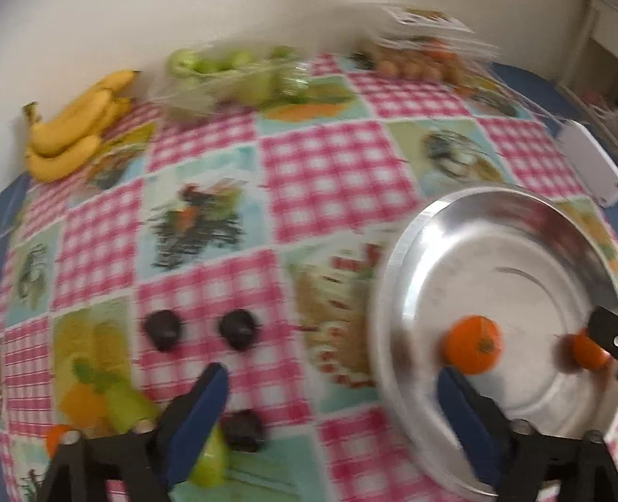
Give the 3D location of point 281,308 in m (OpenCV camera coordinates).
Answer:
(-0.018, 0.038, 0.190)

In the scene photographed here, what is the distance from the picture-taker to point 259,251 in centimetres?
21.1

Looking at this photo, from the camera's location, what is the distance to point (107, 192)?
10.28 inches

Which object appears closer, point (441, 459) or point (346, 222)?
point (441, 459)

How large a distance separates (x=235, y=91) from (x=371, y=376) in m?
0.291

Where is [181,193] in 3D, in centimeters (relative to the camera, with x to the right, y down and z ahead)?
(-11.6, -5.5, 24.6)

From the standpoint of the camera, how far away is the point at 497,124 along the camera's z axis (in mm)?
273

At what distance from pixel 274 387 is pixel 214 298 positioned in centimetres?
7.5

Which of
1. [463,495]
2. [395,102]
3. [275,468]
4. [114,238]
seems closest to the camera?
[463,495]

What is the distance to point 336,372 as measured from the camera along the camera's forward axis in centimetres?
16.7

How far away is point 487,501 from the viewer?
9.1 centimetres

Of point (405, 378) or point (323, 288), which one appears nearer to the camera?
point (405, 378)

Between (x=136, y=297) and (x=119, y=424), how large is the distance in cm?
10.2

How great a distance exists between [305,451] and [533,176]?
329 millimetres

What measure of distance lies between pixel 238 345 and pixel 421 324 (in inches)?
4.62

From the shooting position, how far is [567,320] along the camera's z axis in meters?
0.163

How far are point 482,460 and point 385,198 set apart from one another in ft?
0.649

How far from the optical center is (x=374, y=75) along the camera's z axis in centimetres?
32.9

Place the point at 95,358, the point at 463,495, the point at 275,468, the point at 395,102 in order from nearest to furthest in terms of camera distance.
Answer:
the point at 463,495
the point at 275,468
the point at 95,358
the point at 395,102

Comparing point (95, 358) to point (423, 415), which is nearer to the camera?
point (423, 415)

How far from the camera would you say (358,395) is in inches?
6.26

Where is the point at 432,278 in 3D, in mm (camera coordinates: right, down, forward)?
(86, 18, 189)

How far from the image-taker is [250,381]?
0.168 meters
